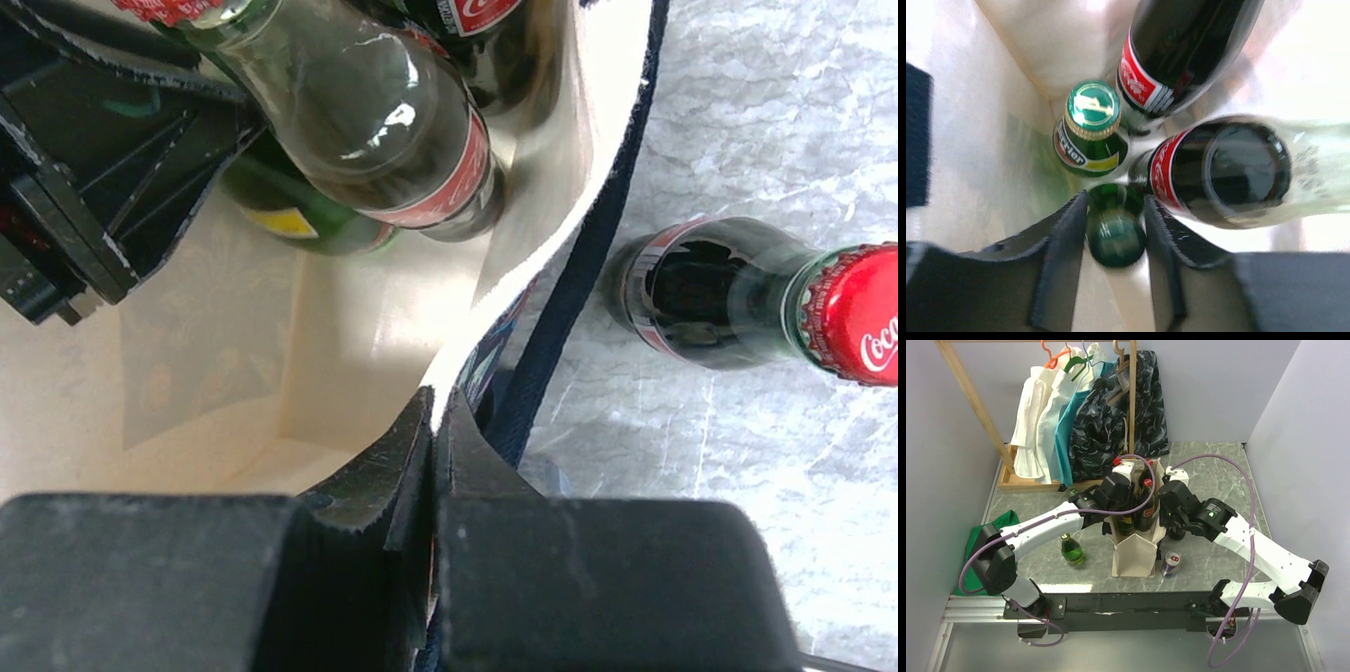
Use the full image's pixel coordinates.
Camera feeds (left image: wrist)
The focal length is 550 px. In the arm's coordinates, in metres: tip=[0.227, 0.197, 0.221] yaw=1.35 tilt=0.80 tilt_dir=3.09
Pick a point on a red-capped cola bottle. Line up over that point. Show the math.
Red-capped cola bottle: at (744, 299)
Going straight down, the gripper lands at: (509, 333)
Gap right in the picture ≈ 0.080 m
Gap up in the picture ≈ 0.027 m
Picture right, in the arm's axes = (cos(yaw), sin(yaw)) = (cos(1.35), sin(1.35)) = (0.219, 0.976)
Picture up, in the arm's axes = (-sin(yaw), cos(yaw)) = (-0.976, 0.219)
Move = gap right × picture right + gap up × picture up = 0.080 × (0.219, 0.976) + 0.027 × (-0.976, 0.219) = (-0.009, 0.084) m
Goal = tip + move = (0.227, 0.197) + (-0.009, 0.084) = (0.218, 0.281) m
Distance to move = √((-0.009)² + 0.084²) = 0.084 m
Lined up to begin with (within 0.02 m)? 0.084 ≥ 0.02, so no
